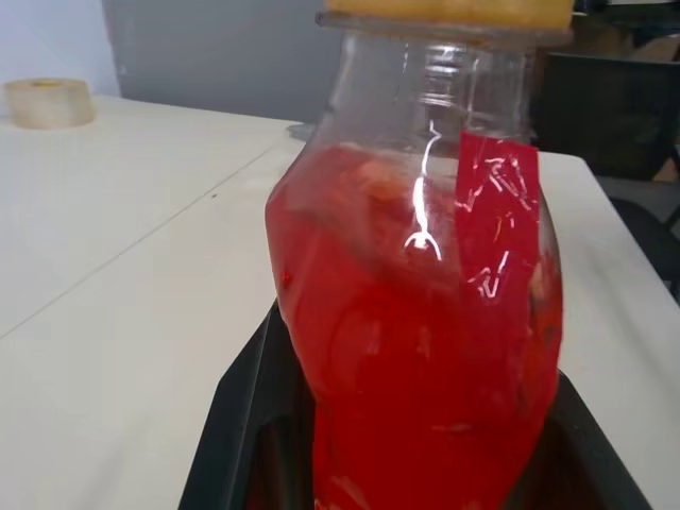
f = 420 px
Input: Camera distance of the spot at (88, 116)? Answer in a sentence.
Output: The distance from the camera to the spot at (88, 116) is 60.3 cm.
Input: Tell me how far it is between the spot at (215, 423) and the spot at (88, 116). Answer in a sentence.
Output: Measured point to point, the spot at (215, 423) and the spot at (88, 116) are 68.4 cm apart.
Input: In terms of distance to the camera, which is greater: the spot at (626, 329) or the spot at (613, 241)? Answer in a sentence.
Output: Between the spot at (626, 329) and the spot at (613, 241), the object deeper in the scene is the spot at (613, 241).
Input: What's the distance from my viewpoint to the spot at (83, 316)? Answer in a sentence.
Output: In camera coordinates, the spot at (83, 316) has a depth of 25.2 cm.
Input: how far is the spot at (83, 316) from the spot at (574, 407) in real life
Answer in a sentence.
Output: The 3D distance between the spot at (574, 407) and the spot at (83, 316) comes to 26.8 cm.
